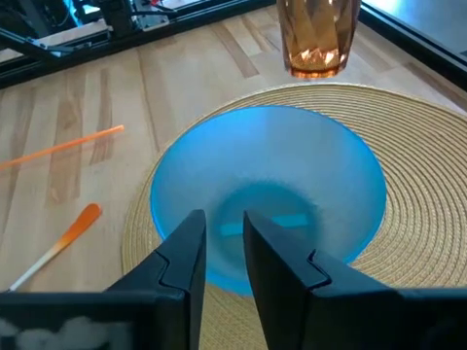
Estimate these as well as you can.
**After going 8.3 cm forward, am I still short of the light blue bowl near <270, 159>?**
yes

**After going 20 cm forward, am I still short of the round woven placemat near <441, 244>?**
no

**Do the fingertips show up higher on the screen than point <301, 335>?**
yes

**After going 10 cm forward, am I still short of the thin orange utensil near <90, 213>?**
yes

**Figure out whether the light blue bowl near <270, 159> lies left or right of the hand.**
right

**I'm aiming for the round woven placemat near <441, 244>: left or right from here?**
right

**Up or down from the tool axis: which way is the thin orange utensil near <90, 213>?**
down

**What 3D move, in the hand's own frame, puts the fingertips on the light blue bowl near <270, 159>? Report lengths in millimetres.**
right: 57 / down: 41 / forward: 202

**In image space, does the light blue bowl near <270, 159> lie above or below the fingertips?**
above

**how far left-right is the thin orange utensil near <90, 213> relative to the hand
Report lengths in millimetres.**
left: 130

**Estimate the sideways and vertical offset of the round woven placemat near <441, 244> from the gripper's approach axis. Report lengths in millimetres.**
right: 178 / down: 83

